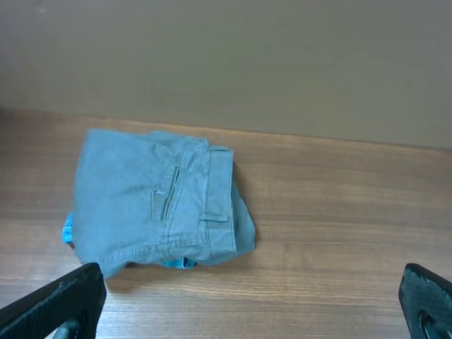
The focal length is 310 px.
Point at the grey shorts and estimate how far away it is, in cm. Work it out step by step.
Position in the image: (161, 211)
Edge pixels: (74, 206), (235, 187)
Size in pixels = √((235 − 74)² + (206 − 187)²) = 162 px
Real size ≈ 24.9 cm
Distance = focal length × real size ÷ size in pixels = 310 × 24.9 ÷ 162 = 47.6 cm
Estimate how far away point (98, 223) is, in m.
0.437
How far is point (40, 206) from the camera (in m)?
0.537
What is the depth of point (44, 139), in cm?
63.5
